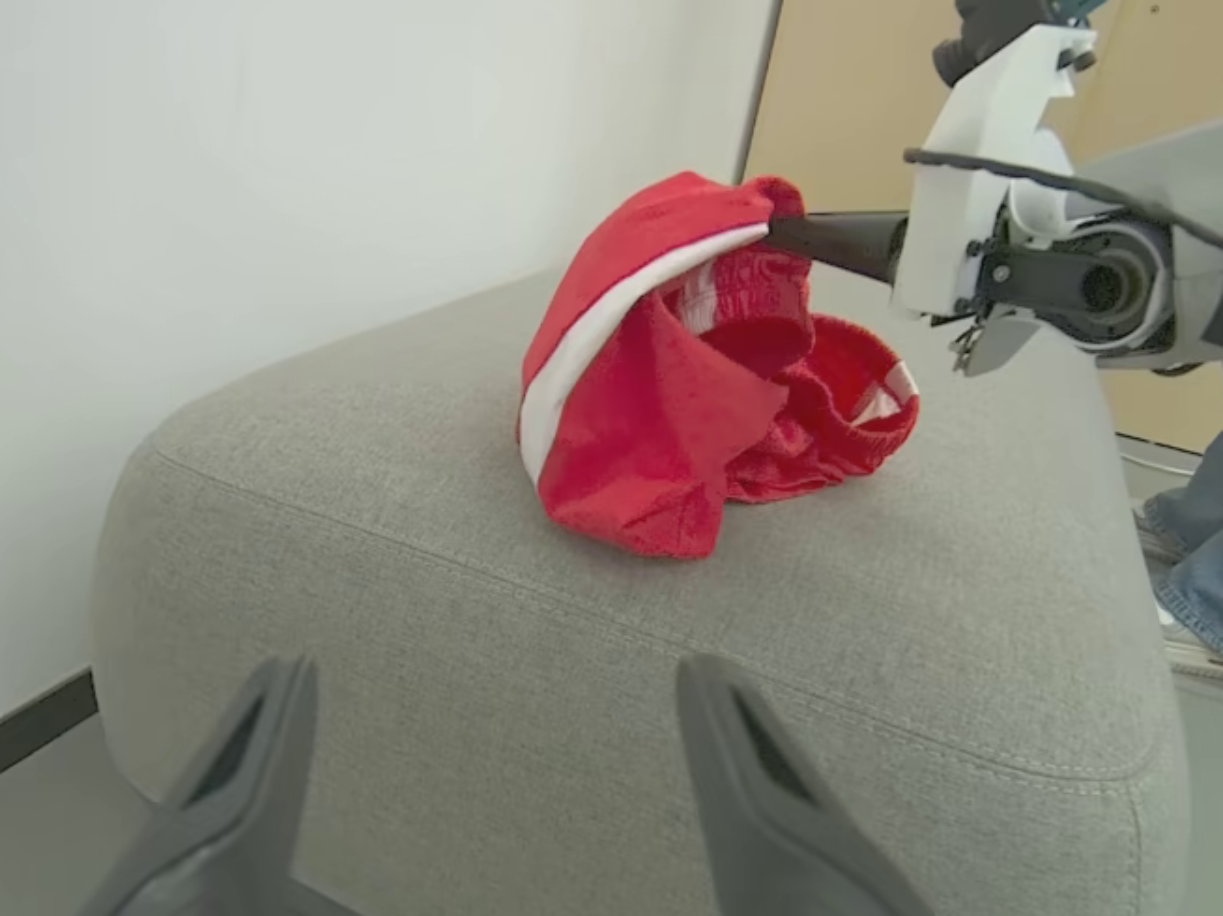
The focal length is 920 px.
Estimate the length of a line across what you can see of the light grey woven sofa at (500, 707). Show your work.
Actual size: about 55.2 cm
Endpoints: (98, 700), (1180, 720)
Size in pixels = sqrt((1180 - 98)^2 + (720 - 700)^2) = 1082 px
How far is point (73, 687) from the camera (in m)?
0.778
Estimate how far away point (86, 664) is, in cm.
77.2
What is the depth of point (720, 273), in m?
0.379
